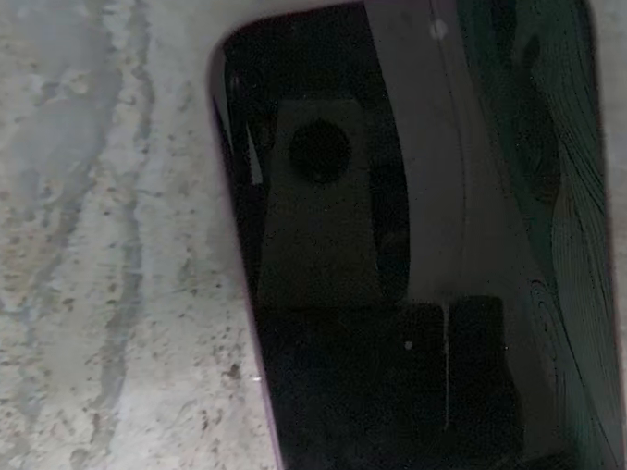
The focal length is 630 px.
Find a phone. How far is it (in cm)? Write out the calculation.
Location: (410, 130)
Endpoints: (266, 392), (614, 327)
Apparent span = sqrt((614 - 266)**2 + (392 - 327)**2) = 354 px
True span ~ 7.2 cm
Distance from the camera = focal length * true span / apparent span = 630 * 7.2 / 354 = 12.8 cm
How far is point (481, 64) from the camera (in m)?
0.117
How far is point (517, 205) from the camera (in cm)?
12.2
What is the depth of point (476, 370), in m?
0.128
